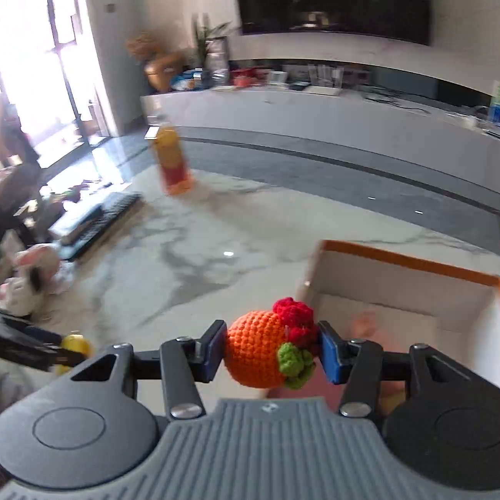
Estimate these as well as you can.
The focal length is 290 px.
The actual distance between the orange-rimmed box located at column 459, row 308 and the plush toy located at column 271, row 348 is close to 11.2 inches.
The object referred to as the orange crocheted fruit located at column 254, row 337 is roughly 1.3 inches long.
